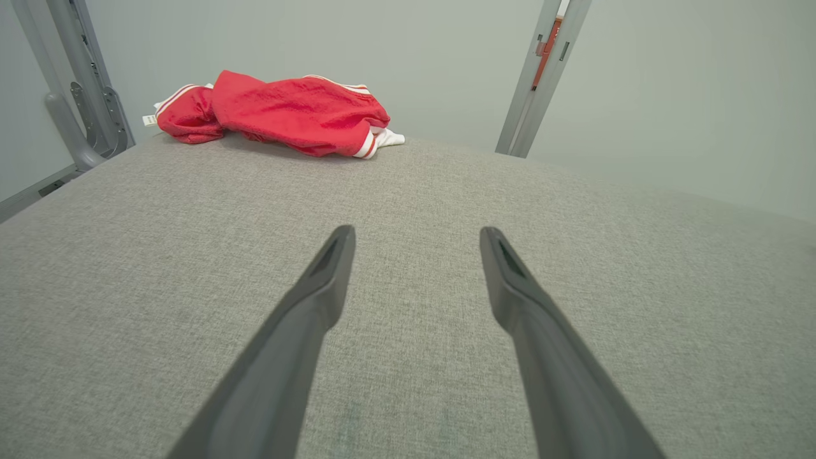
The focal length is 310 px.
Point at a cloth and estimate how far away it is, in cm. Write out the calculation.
Pixel: (313, 113)
Endpoints: (157, 106), (389, 119)
Size in pixels = √((389 - 157)² + (119 - 106)²) = 232 px
Actual size ≈ 26.7 cm
Distance from the camera = focal length · actual size / size in pixels = 310 · 26.7 / 232 = 35.7 cm
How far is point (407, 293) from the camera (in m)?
0.212
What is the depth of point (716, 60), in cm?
58.8
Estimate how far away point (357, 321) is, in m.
0.193
